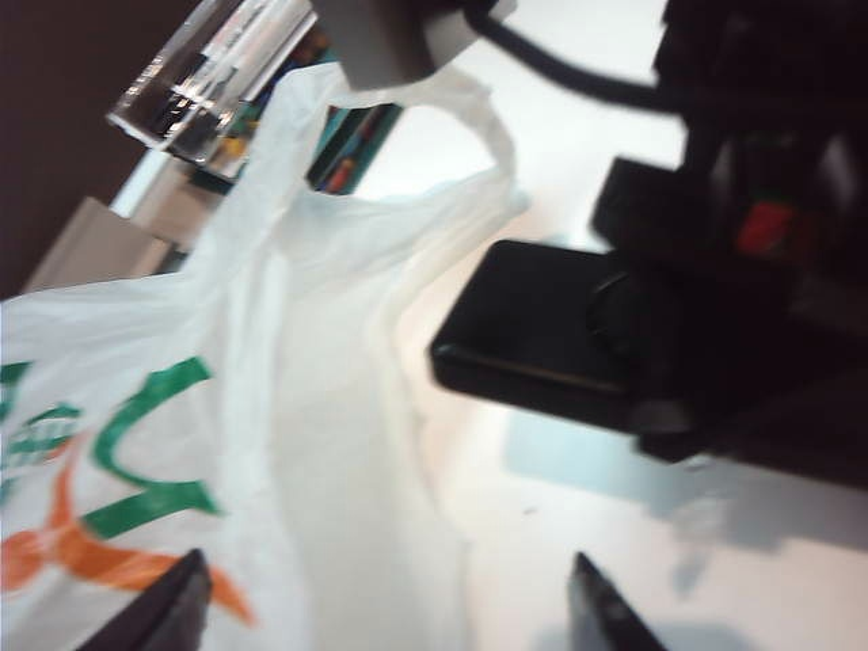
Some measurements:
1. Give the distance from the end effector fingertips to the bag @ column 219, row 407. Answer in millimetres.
104 millimetres
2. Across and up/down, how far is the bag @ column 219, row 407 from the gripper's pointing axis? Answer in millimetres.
left 58 millimetres and down 29 millimetres
